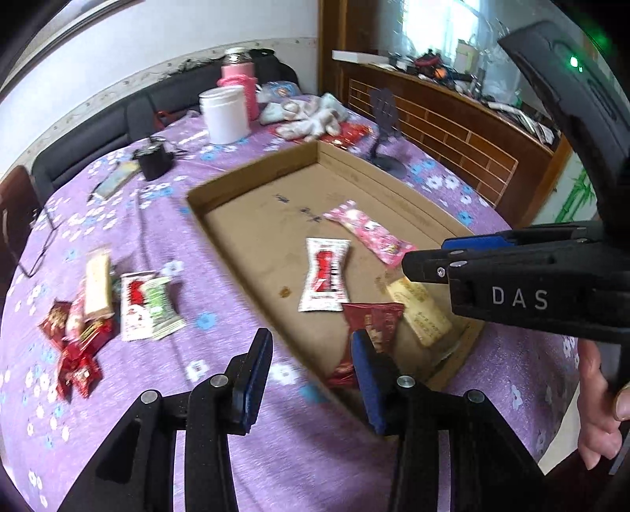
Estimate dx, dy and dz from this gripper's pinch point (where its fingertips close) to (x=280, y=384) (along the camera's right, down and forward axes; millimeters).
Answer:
(-23, 50, 35)

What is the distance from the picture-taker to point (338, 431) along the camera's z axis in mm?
144

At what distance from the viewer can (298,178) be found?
314mm

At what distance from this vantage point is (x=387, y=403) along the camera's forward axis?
6.7 centimetres

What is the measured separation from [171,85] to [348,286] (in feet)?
4.952

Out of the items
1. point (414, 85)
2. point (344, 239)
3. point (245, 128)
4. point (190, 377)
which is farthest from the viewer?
point (414, 85)

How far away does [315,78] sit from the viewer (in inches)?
51.38

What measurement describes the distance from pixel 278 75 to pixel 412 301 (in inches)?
61.91

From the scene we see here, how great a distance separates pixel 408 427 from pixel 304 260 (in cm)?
18.9

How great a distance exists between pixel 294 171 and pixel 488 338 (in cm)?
31.9

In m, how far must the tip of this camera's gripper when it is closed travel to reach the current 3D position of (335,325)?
0.066

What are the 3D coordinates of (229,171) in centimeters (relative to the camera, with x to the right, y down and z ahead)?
(-9.9, -12.1, 26.5)

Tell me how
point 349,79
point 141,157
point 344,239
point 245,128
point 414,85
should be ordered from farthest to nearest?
point 349,79 → point 414,85 → point 245,128 → point 141,157 → point 344,239

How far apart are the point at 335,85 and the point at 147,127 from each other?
116.6cm

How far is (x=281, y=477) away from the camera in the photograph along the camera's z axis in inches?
4.81

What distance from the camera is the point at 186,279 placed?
22.0 centimetres

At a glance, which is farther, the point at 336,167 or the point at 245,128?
the point at 245,128

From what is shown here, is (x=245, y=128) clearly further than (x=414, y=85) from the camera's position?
No

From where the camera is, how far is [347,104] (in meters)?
1.169

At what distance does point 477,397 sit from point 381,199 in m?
0.265

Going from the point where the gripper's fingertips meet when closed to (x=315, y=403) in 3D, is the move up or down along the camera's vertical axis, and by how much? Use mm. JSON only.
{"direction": "down", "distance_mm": 61}

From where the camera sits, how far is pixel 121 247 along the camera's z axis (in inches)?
9.61

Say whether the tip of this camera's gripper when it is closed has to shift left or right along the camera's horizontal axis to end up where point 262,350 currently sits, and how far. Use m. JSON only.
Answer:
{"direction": "left", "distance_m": 0.021}

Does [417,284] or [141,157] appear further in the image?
[141,157]

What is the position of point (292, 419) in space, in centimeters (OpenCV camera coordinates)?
(-1.3, 10.6, 15.0)

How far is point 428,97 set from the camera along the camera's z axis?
675 mm

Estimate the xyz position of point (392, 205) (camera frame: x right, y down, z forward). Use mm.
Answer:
(99, -81, 278)
